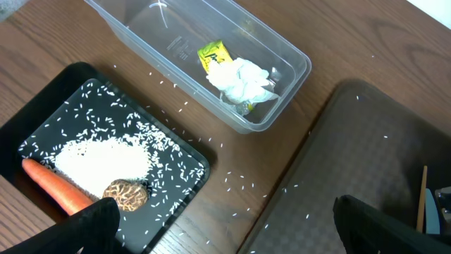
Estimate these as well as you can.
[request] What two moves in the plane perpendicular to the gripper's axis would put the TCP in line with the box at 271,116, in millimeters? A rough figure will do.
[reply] 58 mm to the right; 45 mm down
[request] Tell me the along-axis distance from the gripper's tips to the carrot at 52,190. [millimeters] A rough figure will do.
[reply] ~178 mm
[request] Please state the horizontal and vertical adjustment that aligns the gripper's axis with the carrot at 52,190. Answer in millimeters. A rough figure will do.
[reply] 247 mm to the left; 149 mm down
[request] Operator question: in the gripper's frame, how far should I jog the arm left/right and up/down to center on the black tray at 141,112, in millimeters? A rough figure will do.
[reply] 135 mm to the left; 65 mm down
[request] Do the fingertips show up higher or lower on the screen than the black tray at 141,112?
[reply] lower
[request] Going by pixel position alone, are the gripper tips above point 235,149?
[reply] no
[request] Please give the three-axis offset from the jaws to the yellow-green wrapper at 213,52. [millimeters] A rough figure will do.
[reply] 22 mm to the left; 18 mm up; 316 mm forward
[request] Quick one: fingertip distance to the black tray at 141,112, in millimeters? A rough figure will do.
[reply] ~302 mm
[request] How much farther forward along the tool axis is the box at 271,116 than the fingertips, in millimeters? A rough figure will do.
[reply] ~202 mm
